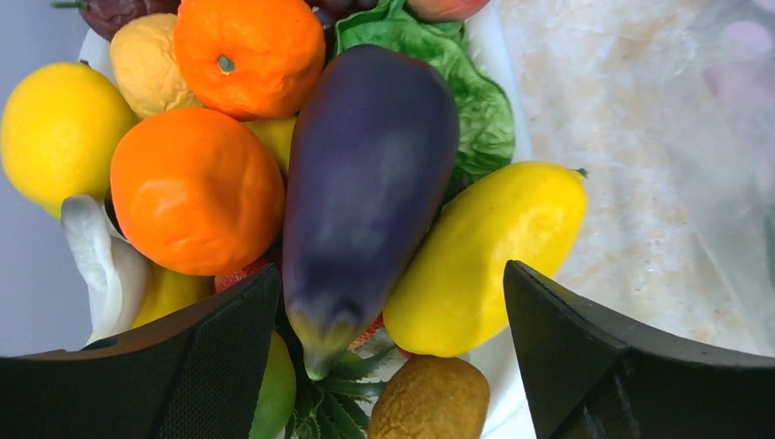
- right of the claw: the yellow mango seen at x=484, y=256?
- Yes
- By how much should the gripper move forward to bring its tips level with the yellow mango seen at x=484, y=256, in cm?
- Around 1.8 centimeters
